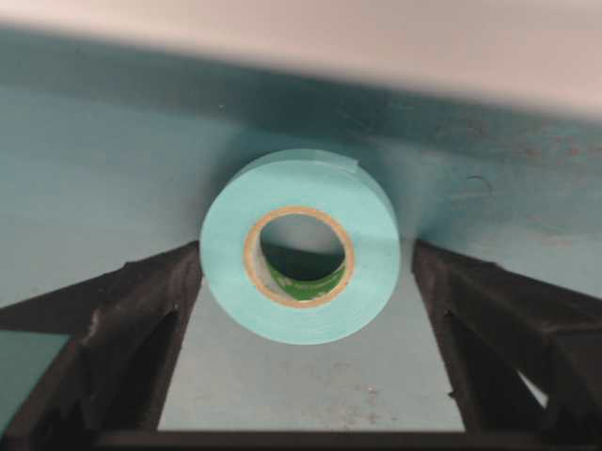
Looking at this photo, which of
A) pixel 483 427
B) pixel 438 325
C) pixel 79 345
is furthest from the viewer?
pixel 438 325

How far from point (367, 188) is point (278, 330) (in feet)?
0.155

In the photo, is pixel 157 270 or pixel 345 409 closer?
pixel 157 270

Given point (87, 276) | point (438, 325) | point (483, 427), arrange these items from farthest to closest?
point (87, 276) → point (438, 325) → point (483, 427)

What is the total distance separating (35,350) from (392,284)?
0.096 meters

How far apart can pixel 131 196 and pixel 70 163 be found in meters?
0.019

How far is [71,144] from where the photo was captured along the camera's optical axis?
0.552 ft

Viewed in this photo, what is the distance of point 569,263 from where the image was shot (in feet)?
0.534

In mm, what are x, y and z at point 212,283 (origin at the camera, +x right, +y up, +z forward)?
(-23, -13, 166)

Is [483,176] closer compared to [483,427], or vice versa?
[483,427]

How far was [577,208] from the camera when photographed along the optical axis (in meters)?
0.157

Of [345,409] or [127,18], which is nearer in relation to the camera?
[127,18]

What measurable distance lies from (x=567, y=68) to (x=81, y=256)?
0.463ft

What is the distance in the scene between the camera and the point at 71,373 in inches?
3.52

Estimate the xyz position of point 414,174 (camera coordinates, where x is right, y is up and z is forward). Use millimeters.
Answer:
(30, 16, 159)

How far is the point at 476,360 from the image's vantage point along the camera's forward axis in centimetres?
12.6

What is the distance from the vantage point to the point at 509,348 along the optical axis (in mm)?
107

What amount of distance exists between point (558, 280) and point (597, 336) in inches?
3.21

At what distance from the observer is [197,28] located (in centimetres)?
15.2

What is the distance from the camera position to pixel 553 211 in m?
0.158

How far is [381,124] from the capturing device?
6.11 inches

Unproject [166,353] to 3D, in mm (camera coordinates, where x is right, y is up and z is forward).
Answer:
(-29, -27, 137)

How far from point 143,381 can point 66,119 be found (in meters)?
0.080
